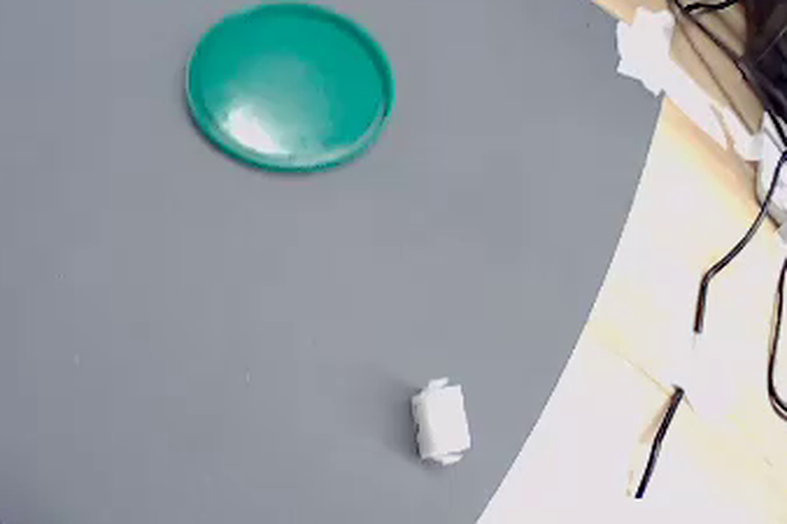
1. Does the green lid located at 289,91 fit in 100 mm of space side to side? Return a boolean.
True
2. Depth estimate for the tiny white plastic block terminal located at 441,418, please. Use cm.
21.0 cm.
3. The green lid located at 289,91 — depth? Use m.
0.271 m.
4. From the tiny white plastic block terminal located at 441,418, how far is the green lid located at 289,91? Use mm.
144 mm.
